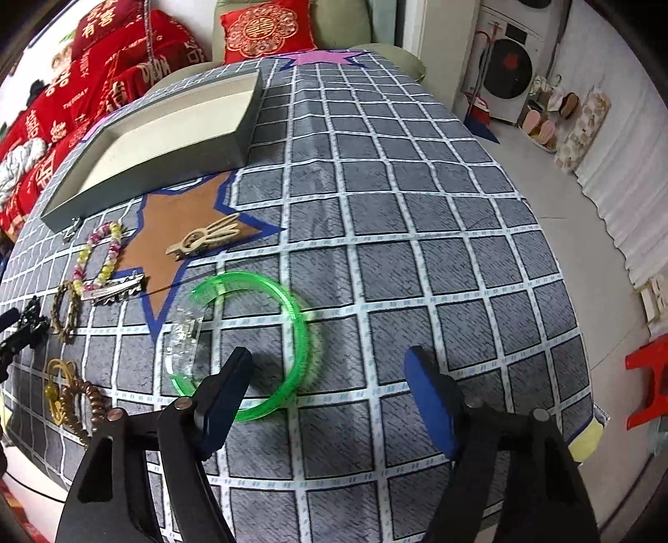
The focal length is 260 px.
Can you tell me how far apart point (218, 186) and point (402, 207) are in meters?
0.142

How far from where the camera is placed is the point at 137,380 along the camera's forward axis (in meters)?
0.116

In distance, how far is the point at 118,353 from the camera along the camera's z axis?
12.4cm

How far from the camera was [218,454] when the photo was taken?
10.3 cm

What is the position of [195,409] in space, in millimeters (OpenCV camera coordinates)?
(-43, 40, 68)

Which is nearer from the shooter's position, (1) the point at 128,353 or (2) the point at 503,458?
(2) the point at 503,458

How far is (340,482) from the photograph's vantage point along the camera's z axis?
96mm

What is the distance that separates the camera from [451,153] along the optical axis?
0.662ft

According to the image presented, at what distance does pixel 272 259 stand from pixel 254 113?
0.597 ft

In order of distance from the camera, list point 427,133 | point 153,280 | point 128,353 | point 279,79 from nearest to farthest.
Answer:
point 128,353 → point 153,280 → point 427,133 → point 279,79

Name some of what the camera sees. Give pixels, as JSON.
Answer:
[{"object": "green bangle", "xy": [267, 343]}]

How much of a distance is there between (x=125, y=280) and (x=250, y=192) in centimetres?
11.4

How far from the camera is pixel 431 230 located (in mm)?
157

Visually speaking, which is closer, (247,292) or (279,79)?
(247,292)

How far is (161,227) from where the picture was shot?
0.167m

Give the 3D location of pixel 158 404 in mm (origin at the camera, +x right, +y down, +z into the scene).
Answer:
(-96, 68, 111)

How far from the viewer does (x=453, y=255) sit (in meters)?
0.148

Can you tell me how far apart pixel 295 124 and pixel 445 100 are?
52.59 inches
